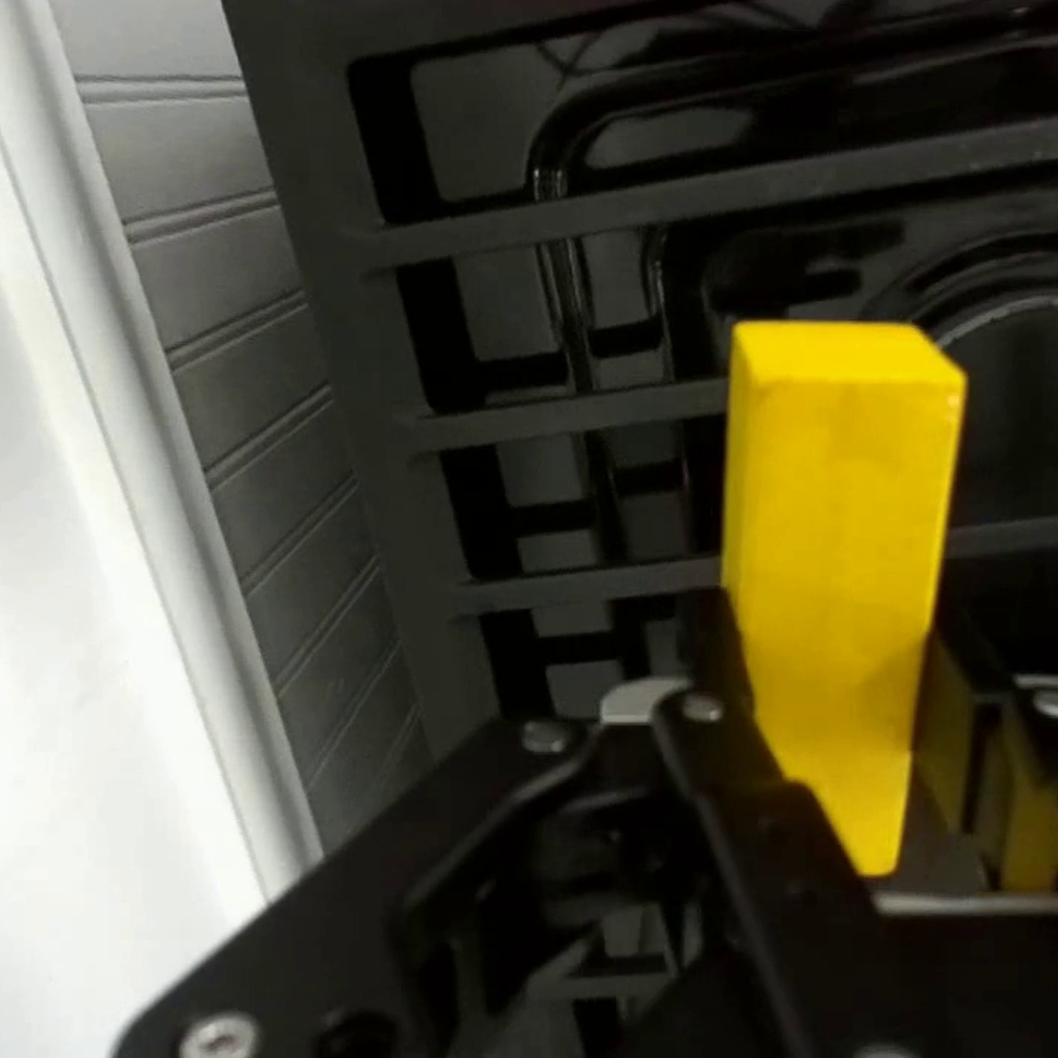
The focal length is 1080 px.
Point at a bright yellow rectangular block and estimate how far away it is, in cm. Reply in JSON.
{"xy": [843, 387], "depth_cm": 14.1}
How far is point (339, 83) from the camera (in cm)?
26.4
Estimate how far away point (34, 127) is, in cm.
30.8
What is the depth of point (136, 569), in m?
0.34
